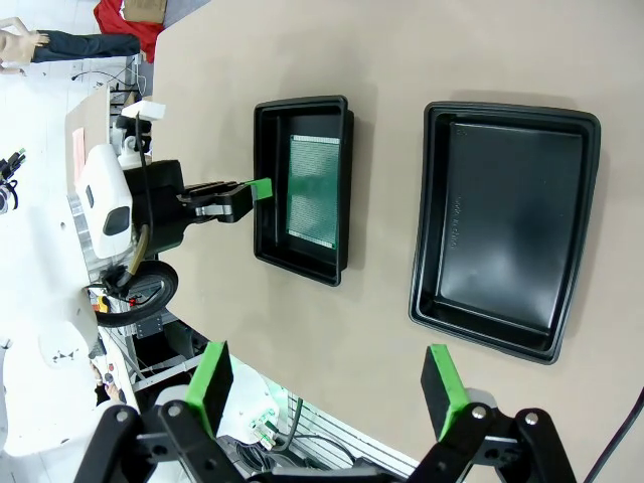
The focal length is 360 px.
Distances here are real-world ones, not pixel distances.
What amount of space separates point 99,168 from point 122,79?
10.793 feet

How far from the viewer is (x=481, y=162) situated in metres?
0.273

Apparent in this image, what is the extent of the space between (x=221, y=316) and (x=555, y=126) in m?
0.548

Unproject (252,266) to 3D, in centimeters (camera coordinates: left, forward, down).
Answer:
(9.9, 50.2, 2.1)

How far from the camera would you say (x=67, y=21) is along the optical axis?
2.070 meters

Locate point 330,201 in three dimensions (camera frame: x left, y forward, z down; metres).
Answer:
(-0.009, 0.385, -0.053)

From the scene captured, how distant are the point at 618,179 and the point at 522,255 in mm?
103

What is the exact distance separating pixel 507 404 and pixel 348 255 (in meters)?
0.227

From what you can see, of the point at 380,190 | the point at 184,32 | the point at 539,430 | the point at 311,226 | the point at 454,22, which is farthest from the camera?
the point at 184,32

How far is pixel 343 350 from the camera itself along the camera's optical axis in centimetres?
41.8

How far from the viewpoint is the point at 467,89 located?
266mm

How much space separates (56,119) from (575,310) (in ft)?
11.151

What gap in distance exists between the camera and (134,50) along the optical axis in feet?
7.411

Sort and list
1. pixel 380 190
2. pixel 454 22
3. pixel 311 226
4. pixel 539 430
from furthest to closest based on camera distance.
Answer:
pixel 311 226, pixel 380 190, pixel 454 22, pixel 539 430

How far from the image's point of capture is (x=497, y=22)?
0.758ft

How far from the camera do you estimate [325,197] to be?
1.274 ft

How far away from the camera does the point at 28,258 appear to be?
0.717 feet

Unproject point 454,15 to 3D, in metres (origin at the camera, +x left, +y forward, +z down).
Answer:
(-0.116, 0.253, -0.207)

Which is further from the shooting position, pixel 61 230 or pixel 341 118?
pixel 341 118

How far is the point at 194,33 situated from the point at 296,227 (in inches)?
15.38

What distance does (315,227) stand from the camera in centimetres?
40.7

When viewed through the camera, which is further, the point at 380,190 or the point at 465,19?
the point at 380,190
